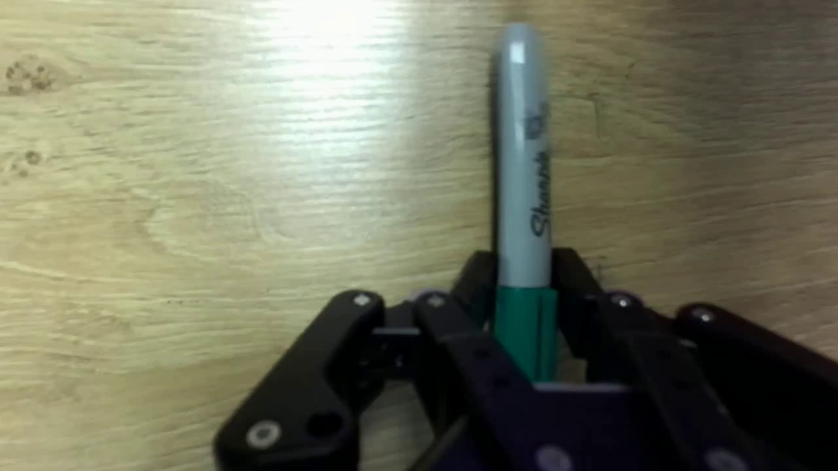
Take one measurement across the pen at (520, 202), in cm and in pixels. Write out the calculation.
Physical size ≈ 1.8 cm
Edge pixels: (494, 203), (549, 201)
Size in the image = √((549 - 494)² + (203 - 201)²) = 55 px
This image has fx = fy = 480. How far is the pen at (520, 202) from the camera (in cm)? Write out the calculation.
Depth = focal length × physical size / size in the image = 480 × 1.8 / 55 = 15.7 cm
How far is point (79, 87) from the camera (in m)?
0.157
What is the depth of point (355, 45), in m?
0.169
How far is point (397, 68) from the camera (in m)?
0.171
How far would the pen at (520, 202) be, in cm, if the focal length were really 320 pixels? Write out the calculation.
Depth = focal length × physical size / size in the image = 320 × 1.8 / 55 = 10.5 cm
